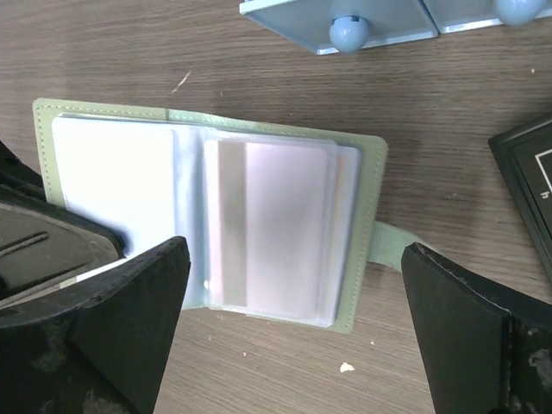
Estimate the camera's range to the spot at pixel (542, 272). I need it in m. Just the number. -> 0.18
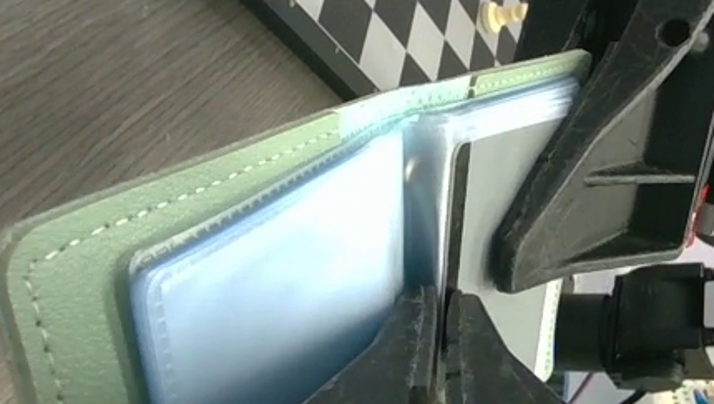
Estimate the camera's range to the spot at pixel (490, 396). I need it in m. Just the number. -> 0.08
